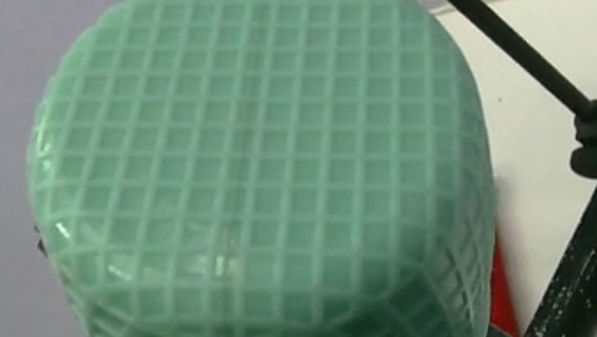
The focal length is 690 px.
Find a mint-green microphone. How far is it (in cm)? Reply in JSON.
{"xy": [263, 196], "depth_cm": 6.4}
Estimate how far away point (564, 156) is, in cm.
58.4
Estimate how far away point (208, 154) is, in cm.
6.6
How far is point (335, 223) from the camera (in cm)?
6.2
